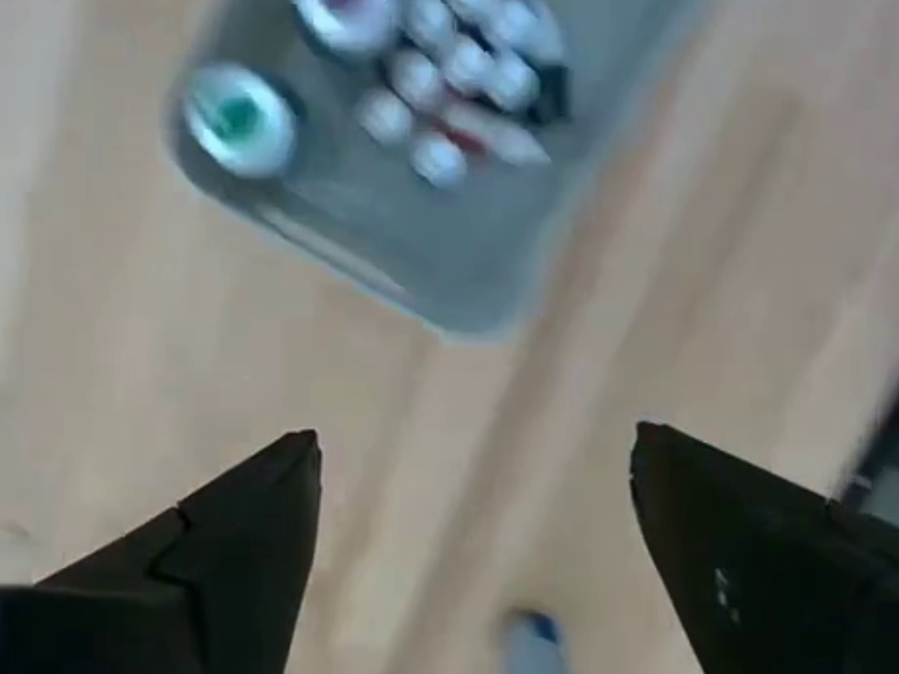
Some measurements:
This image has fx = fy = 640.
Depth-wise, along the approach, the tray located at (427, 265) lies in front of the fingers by 19.1 centimeters.
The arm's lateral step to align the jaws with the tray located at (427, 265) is 0.4 centimeters to the left.
